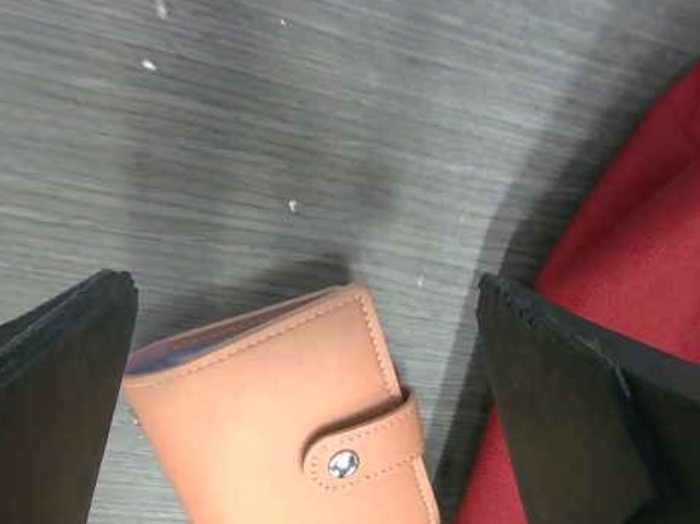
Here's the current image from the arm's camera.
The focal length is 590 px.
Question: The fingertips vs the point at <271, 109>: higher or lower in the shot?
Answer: Lower

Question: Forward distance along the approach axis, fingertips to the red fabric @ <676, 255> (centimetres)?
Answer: About 0.8 centimetres

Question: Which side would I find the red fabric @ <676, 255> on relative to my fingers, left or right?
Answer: Right

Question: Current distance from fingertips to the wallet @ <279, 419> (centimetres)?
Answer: About 4.5 centimetres

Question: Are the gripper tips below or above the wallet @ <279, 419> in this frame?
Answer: Above

